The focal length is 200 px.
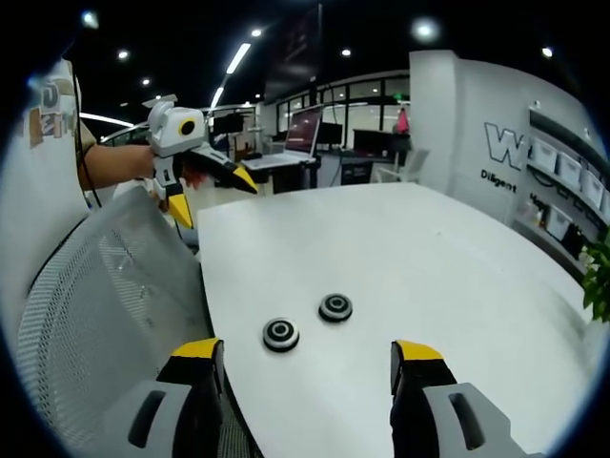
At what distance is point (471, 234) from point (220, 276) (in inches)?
28.48

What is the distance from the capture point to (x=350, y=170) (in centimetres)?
214.9

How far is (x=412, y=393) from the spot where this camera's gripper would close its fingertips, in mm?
75

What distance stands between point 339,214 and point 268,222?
203mm

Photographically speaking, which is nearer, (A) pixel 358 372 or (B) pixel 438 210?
(A) pixel 358 372

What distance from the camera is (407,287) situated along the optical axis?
12.19 inches

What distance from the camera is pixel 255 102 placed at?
4.038m

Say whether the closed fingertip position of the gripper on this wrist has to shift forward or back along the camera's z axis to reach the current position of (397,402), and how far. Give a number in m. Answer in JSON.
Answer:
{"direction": "back", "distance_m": 0.044}

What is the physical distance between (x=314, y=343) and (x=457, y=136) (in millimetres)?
2446

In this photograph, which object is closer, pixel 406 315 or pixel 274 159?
pixel 406 315

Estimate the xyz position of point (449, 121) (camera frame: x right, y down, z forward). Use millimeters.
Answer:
(1558, -1324, 1517)

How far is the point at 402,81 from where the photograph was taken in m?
2.297

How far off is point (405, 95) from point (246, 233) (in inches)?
140.40

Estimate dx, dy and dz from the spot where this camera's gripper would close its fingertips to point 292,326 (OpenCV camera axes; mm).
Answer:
(-23, 38, 97)

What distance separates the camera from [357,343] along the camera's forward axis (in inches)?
8.73

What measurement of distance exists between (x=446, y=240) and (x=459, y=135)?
2016 millimetres

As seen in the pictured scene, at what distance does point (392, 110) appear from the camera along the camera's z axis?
2733 mm

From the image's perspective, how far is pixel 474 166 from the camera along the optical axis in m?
1.548

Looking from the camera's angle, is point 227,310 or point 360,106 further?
point 360,106

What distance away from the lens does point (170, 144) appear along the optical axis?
20.1cm

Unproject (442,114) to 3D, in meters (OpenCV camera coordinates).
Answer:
(1.506, -1.417, 1.543)

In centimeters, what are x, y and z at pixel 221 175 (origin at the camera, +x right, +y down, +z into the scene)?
(-12.5, -9.7, 26.3)

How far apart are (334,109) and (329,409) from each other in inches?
176.97

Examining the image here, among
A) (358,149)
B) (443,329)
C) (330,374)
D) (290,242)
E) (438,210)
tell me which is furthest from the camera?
(358,149)

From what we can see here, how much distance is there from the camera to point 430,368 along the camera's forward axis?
8.9 centimetres

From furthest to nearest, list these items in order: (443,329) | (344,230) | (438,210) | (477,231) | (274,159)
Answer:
(274,159), (438,210), (477,231), (344,230), (443,329)

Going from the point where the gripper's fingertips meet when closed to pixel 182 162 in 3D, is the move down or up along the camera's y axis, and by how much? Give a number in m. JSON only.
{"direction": "up", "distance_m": 0.186}
